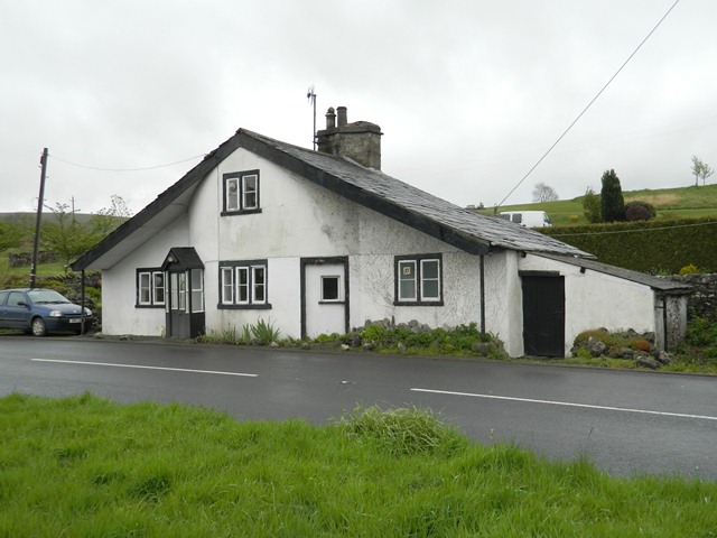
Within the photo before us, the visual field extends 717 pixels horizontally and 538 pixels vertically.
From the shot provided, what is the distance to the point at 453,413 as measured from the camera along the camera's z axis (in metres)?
8.82

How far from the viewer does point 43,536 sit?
13.8 ft

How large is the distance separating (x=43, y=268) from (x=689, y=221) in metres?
39.9

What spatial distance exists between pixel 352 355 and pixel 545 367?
4.74 meters

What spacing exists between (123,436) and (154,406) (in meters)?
1.71

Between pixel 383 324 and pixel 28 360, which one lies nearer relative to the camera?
pixel 28 360

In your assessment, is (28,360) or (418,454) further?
(28,360)

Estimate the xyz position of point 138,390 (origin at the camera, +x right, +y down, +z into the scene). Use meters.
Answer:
(-3.57, 1.97, 10.94)

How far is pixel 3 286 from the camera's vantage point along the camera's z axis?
39.6 metres

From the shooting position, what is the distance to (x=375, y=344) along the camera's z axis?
706 inches

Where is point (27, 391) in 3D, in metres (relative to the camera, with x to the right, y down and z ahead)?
(-5.29, 1.96, 10.77)

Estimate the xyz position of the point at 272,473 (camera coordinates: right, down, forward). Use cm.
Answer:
(-69, 165, 543)

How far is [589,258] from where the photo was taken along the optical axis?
25.5 metres

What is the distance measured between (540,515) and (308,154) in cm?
1928

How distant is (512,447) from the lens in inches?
234

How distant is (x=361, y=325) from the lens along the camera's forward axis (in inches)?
754

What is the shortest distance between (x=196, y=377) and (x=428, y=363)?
5.09 meters

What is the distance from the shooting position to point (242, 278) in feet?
71.2

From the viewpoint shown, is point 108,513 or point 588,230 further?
point 588,230

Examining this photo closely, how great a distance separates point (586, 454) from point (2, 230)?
49911mm

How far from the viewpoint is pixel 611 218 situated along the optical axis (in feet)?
153

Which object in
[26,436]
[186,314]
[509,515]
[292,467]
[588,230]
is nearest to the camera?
[509,515]

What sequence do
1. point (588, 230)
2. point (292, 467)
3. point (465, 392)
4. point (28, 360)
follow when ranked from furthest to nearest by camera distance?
point (588, 230), point (28, 360), point (465, 392), point (292, 467)
